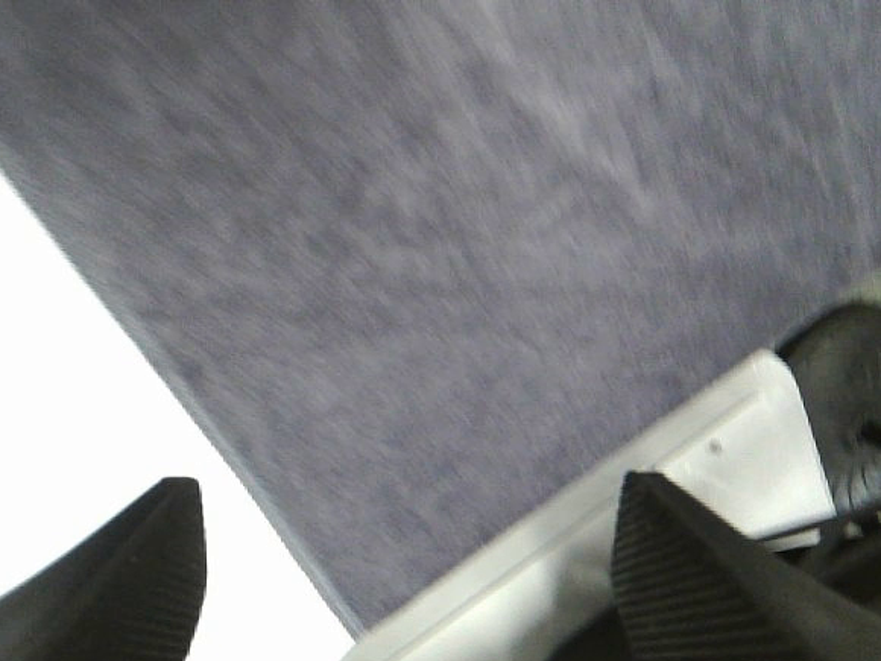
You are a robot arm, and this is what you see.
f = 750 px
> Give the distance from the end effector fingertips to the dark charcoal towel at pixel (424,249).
Roughly 150 millimetres.
